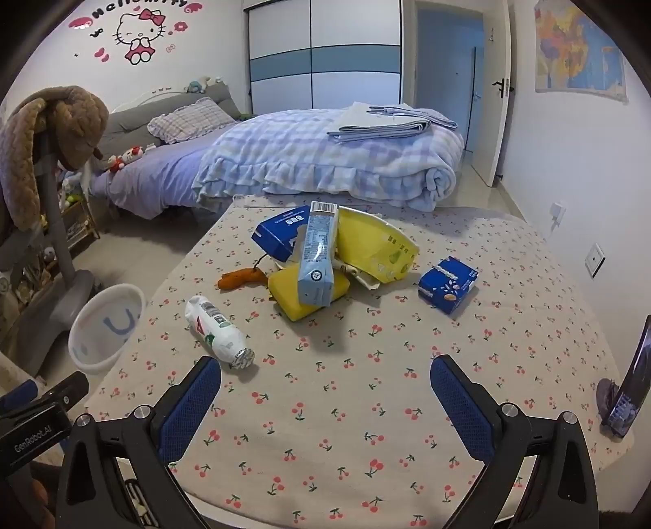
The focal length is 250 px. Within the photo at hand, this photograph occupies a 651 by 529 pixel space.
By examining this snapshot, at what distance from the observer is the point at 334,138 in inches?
18.48

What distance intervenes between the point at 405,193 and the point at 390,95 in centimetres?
203.7

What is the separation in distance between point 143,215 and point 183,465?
1292 millimetres

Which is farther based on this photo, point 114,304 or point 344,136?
point 344,136

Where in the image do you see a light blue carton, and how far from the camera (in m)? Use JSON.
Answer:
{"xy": [317, 260], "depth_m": 0.245}

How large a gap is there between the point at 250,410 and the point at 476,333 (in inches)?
10.95

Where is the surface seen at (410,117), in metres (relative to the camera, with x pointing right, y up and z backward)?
(0.175, 0.356, -0.422)

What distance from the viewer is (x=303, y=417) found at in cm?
21.2

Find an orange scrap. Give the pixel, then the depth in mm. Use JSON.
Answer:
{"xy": [240, 279], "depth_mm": 340}

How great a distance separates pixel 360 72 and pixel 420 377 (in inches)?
98.63

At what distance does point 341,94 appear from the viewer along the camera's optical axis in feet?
6.185

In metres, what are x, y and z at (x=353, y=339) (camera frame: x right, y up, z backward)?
(0.029, -0.060, -0.280)

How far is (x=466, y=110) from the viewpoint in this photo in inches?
103.76

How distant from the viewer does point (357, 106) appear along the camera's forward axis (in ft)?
1.879

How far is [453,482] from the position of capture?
152mm

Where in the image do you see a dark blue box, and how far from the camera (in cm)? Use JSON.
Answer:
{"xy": [276, 236], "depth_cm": 31.3}

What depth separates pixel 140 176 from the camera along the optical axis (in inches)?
33.39

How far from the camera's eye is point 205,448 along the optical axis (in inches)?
7.04

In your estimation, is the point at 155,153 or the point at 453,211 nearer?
the point at 453,211

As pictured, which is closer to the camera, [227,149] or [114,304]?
[114,304]

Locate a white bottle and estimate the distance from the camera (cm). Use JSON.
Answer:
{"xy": [217, 332], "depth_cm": 24.2}

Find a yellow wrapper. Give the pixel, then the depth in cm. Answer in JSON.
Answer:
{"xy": [374, 243], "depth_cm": 31.3}
